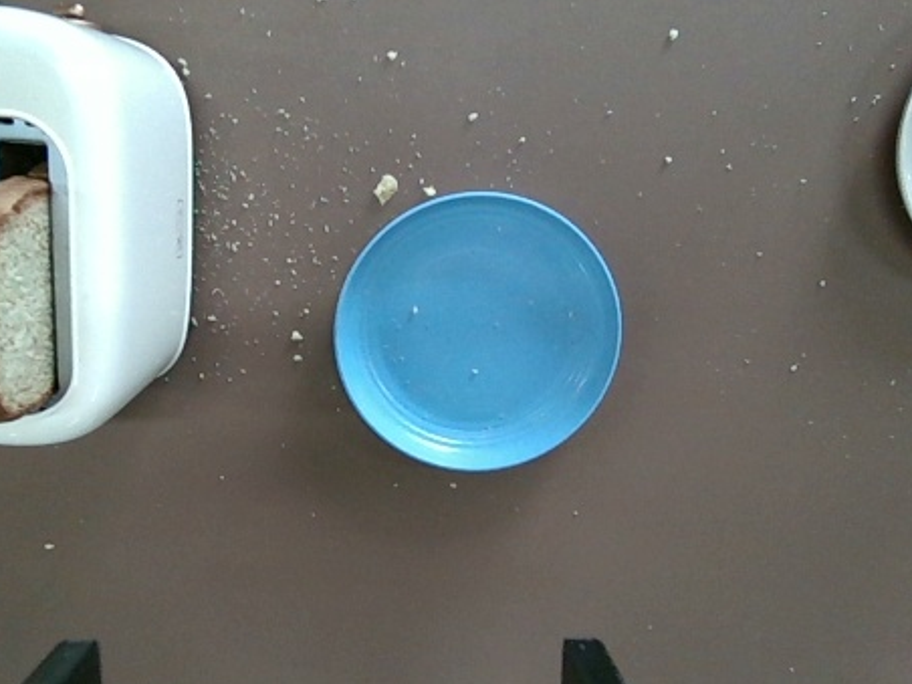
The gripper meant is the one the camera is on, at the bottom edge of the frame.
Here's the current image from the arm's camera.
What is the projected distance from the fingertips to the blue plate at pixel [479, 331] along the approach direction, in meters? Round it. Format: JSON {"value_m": 0.40}
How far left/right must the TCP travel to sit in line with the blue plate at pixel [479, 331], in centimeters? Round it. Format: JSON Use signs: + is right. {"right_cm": 8}
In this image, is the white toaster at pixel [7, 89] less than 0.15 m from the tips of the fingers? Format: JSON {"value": false}
